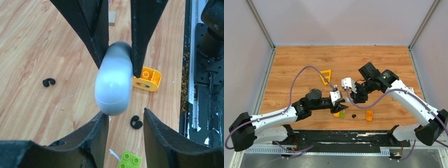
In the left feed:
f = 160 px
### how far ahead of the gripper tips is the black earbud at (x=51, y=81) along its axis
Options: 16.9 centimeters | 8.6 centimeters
16.9 centimeters

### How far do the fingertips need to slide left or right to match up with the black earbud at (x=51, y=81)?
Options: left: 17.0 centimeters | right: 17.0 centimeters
left: 17.0 centimeters

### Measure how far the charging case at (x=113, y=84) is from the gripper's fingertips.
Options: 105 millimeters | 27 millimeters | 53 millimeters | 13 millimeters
53 millimeters

